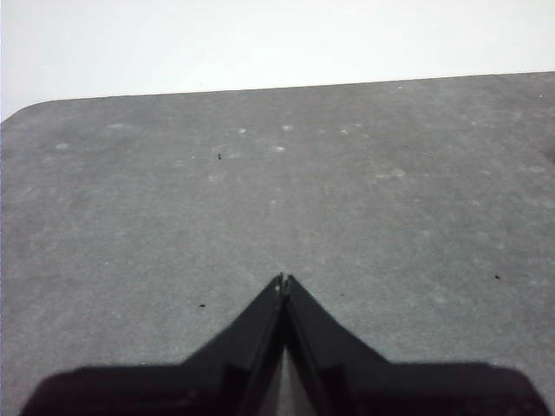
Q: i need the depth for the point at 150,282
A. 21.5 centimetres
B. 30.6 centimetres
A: B
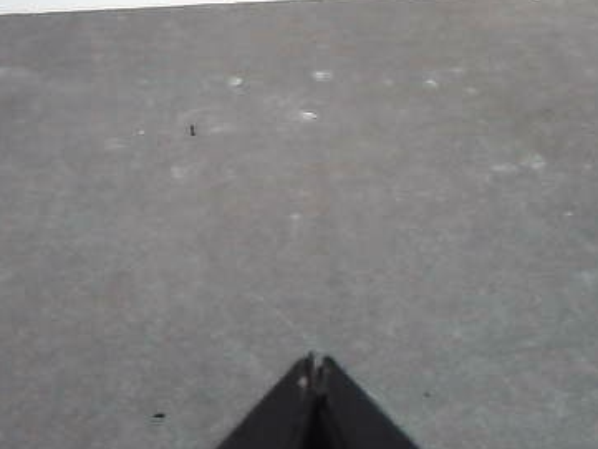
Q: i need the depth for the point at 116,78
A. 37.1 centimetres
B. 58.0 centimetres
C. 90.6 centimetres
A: B
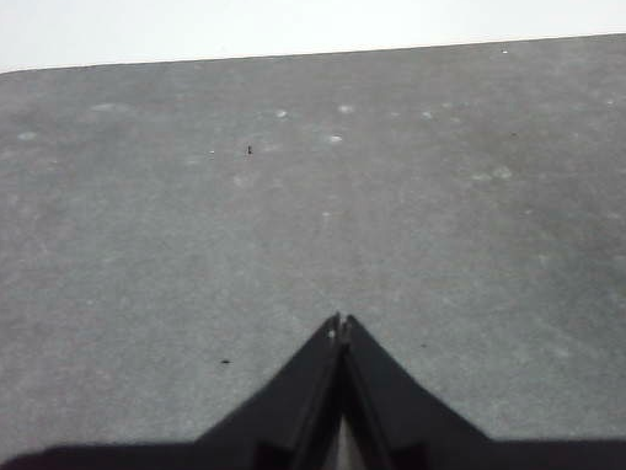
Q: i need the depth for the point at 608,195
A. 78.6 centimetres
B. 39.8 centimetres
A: B
